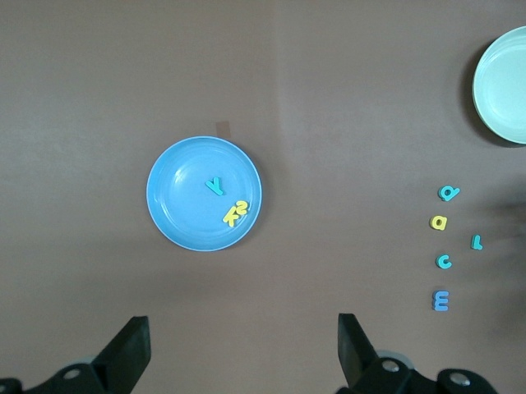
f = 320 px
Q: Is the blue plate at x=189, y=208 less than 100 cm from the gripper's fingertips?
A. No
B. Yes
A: B
